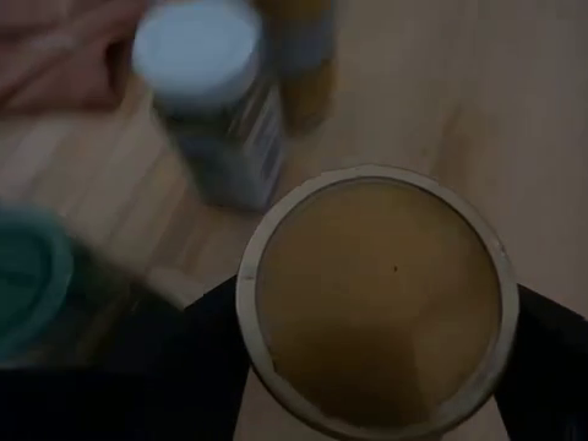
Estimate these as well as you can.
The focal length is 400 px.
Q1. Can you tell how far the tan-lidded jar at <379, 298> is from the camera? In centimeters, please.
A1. about 8.1cm

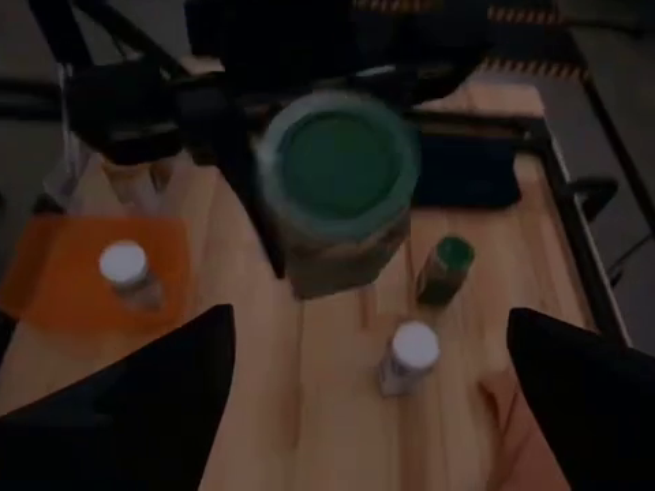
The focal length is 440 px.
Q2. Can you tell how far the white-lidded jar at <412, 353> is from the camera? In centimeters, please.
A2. about 43.1cm

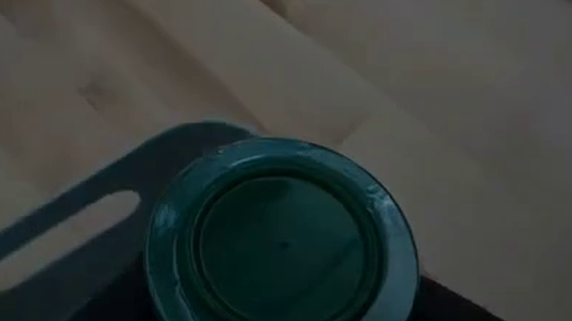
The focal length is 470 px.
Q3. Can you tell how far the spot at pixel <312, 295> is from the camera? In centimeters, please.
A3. about 7.3cm

